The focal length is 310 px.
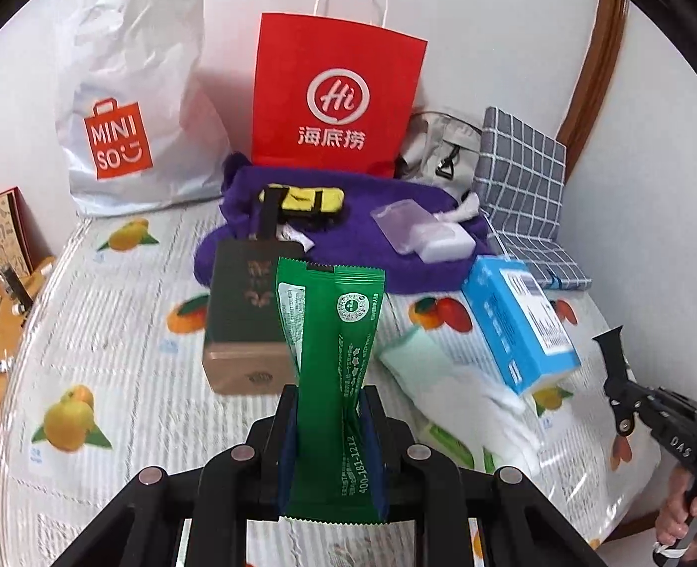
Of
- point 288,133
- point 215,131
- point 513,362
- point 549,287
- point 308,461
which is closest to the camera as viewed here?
point 308,461

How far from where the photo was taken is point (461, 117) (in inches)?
17.06

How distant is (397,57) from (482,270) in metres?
0.312

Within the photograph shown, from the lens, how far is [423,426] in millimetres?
226

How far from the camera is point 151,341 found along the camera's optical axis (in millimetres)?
236

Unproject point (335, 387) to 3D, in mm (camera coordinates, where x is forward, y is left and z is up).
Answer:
(99, 4, -35)

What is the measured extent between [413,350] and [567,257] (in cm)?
45.7

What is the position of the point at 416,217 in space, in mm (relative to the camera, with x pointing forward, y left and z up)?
(415, -95, 93)

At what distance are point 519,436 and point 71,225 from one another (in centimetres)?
62.1

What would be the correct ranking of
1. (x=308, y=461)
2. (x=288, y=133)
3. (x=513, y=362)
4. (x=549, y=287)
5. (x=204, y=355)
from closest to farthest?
(x=308, y=461), (x=204, y=355), (x=513, y=362), (x=288, y=133), (x=549, y=287)

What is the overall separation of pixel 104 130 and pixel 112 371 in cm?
27.1

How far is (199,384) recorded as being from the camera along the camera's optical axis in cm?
22.2

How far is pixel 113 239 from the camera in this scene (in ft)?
1.011

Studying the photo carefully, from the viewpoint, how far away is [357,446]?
0.096 metres

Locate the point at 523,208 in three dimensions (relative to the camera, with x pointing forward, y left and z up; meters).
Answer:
(0.498, -0.328, 0.147)

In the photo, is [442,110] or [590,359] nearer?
[590,359]

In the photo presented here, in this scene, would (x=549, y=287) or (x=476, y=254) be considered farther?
(x=549, y=287)

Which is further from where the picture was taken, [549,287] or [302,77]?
[549,287]

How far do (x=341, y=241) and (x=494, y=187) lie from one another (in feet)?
0.917

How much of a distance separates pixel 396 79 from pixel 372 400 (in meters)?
0.433

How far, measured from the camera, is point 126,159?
273 millimetres

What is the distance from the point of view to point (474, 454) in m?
0.200

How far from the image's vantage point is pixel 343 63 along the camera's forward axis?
1.103ft
